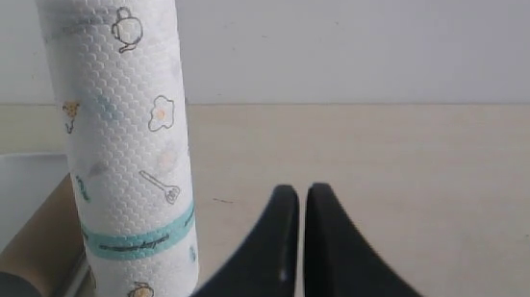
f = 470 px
Distance from the claw tips to the cardboard tube is estimated at 0.341 m.
The planar move that aligns the end effector with the paper towel roll at (108, 25) is 0.113 m left and 0.010 m up.
In the gripper's forward direction, the gap from the tips to the paper towel roll at (108, 25) measures 0.175 m.
